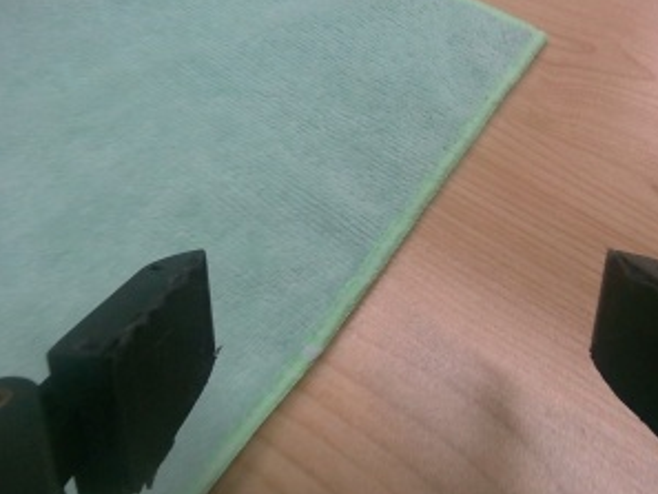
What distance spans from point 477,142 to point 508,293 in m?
0.060

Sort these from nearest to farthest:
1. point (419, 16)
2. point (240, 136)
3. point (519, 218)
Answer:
point (519, 218) → point (240, 136) → point (419, 16)

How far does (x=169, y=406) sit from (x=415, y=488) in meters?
0.081

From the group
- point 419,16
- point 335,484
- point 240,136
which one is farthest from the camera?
point 419,16

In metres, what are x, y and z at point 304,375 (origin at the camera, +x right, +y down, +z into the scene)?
(-0.007, 0.038, 0.143)

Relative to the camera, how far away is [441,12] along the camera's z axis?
20.8cm

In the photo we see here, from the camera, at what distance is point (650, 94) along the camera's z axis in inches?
7.05

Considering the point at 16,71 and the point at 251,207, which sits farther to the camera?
the point at 16,71

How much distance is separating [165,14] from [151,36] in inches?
0.58

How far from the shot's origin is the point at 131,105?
19.7 cm

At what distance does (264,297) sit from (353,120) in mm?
77

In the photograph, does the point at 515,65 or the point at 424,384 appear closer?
the point at 424,384

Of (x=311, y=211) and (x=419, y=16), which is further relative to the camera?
(x=419, y=16)

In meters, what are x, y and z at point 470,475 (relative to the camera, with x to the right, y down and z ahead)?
(0.039, 0.062, 0.127)

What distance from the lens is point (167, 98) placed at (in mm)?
197

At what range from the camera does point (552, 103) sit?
18.1 cm

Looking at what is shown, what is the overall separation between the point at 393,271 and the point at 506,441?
0.197 ft

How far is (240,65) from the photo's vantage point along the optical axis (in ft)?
0.664

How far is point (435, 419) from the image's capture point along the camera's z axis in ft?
0.441

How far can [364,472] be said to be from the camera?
13.0 cm

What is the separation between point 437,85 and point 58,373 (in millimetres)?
168

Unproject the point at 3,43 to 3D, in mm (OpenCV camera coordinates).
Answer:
(-143, -90, 220)

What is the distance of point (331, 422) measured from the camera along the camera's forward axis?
0.137 metres
